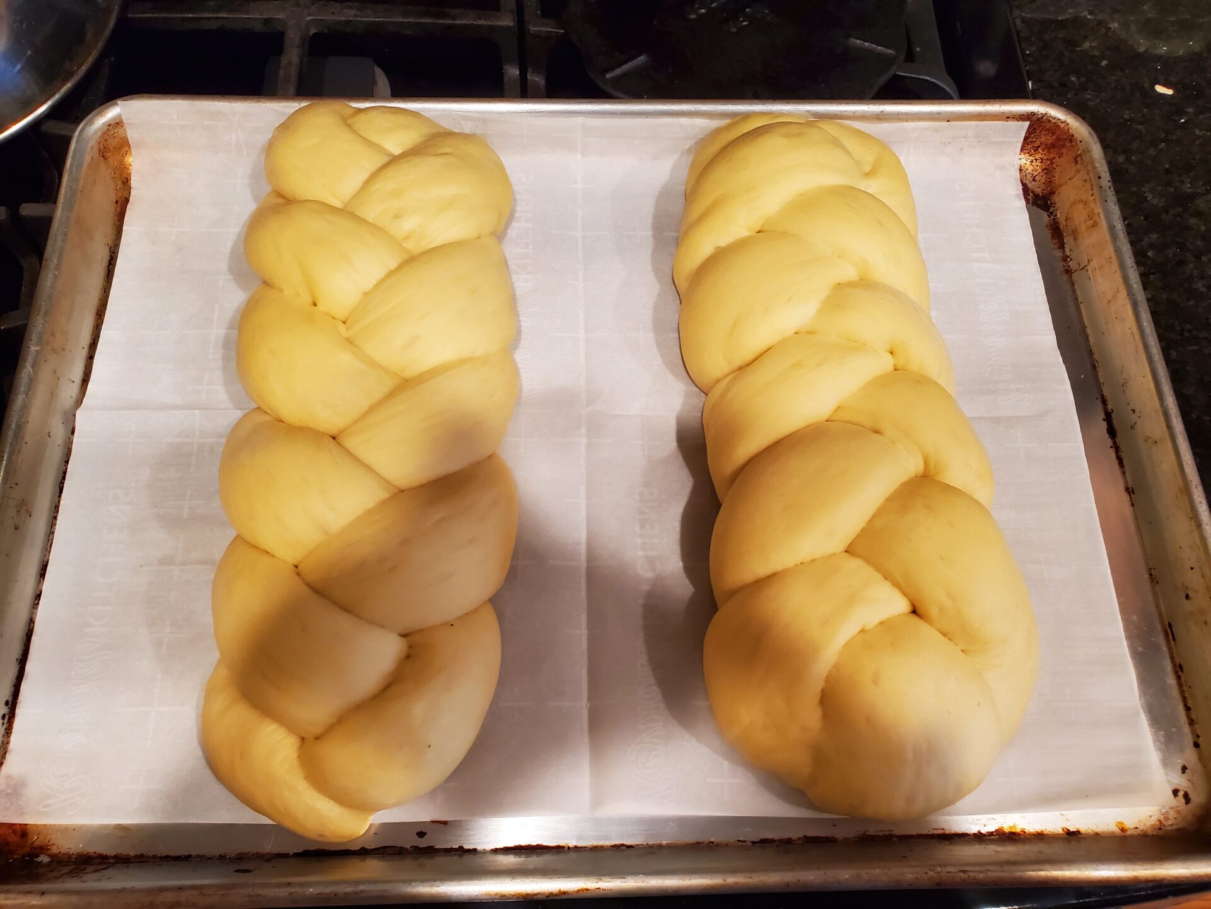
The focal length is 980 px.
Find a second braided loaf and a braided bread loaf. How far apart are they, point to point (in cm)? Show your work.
Second braided loaf: pixel (839, 483), depth ≈ 37.1 cm
Braided bread loaf: pixel (366, 471), depth ≈ 37.8 cm
Gap in the image plane ≈ 18.0 cm
Depth gap = 37.8 - 37.1 = 0.7 cm
Straight-line distance = sqrt(gap in the image plane^2 + depth gap^2) = sqrt(18.0^2 + 0.7^2) = 18.0 cm
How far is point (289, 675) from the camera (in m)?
0.357
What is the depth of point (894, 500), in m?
0.373
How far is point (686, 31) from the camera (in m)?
0.566
